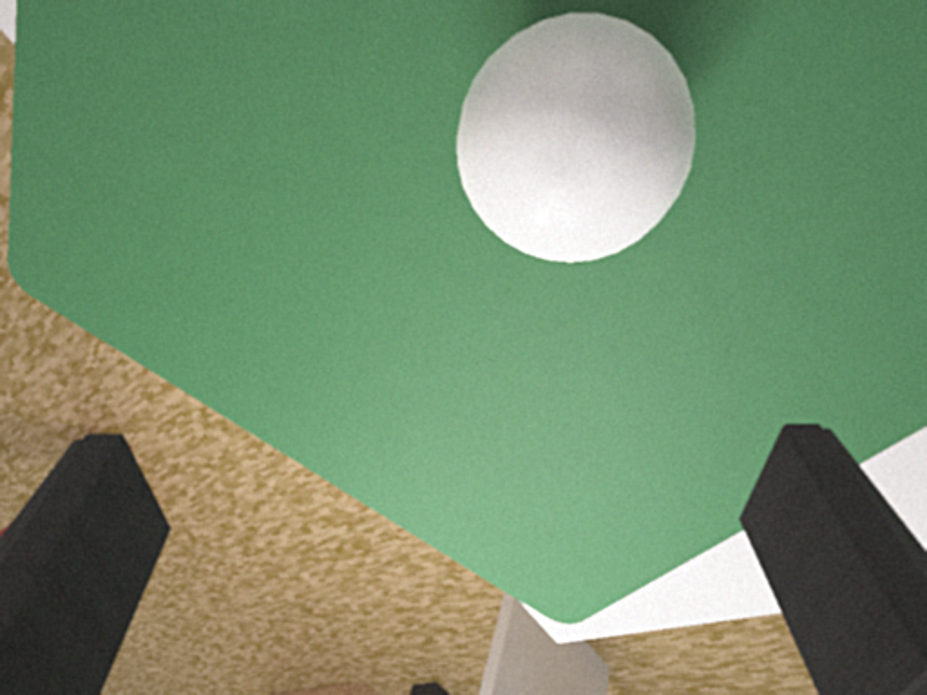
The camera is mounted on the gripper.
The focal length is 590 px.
Query: Figure out the distance from the fingertips to the ball at pixel (576,136).
[A] 0.187 m
[B] 0.392 m
[C] 0.089 m
[D] 0.824 m
Result: [C]
Query: Where is the spot at pixel (774,28) left-right relative to the gripper fingers, and how far?
[A] left: 0.093 m
[B] right: 0.093 m
Result: [B]
Query: The spot at pixel (542,552) or the spot at pixel (786,154) — which is the hand nearer to?
[A] the spot at pixel (542,552)
[B] the spot at pixel (786,154)
Result: [B]
